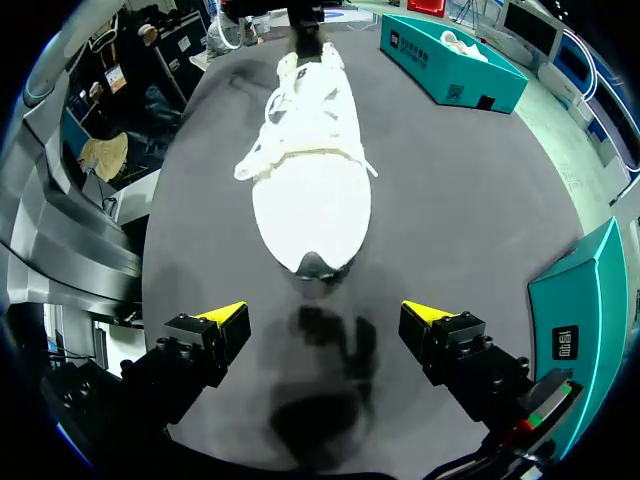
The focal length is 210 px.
(1) Am I right that the spot at (456, 131) is closer to the camera than the spot at (209, 270), or not? Return JSON.
Solution: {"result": false}
(2) Am I right that the spot at (341, 391) is closer to the camera than the spot at (367, 81), or not? Return JSON.
Solution: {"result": true}
(3) How far away does the spot at (303, 297) sit from the point where this was shot? Report lengths in centimetres. A rough figure will do. Return JSON.
Solution: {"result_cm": 24}
(4) Estimate how far from the lens the spot at (309, 387) is. Report lengths in centimetres. A rough figure will do. Return JSON.
Solution: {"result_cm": 20}
(5) Camera distance of the spot at (338, 316)? Report lengths in centimetres. A rough figure will do. Return JSON.
Solution: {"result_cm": 23}
(6) Not the pixel distance, the real one: how far is the spot at (338, 316) from the spot at (341, 391)? Report lengths in centimetres. A rough figure will do. Return JSON.
Solution: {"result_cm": 9}
